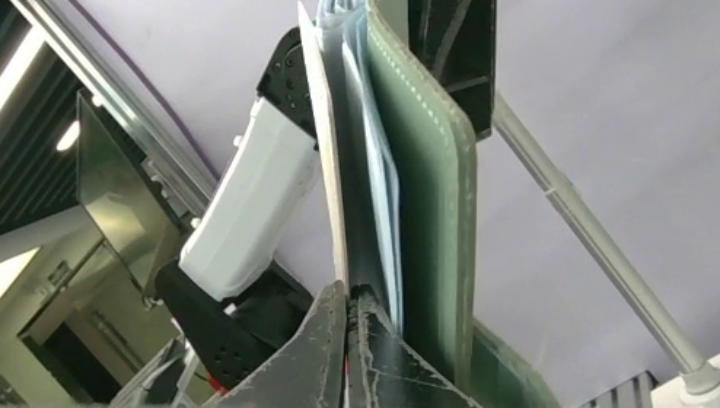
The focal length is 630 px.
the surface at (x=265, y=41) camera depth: 0.772 m
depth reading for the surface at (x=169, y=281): 0.500 m
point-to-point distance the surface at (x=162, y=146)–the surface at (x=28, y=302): 4.638 m
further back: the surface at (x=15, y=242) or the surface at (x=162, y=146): the surface at (x=15, y=242)
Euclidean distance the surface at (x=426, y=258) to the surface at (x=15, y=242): 5.013 m
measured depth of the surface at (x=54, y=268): 4.809 m
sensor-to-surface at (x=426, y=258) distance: 0.117 m
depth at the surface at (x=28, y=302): 4.787 m
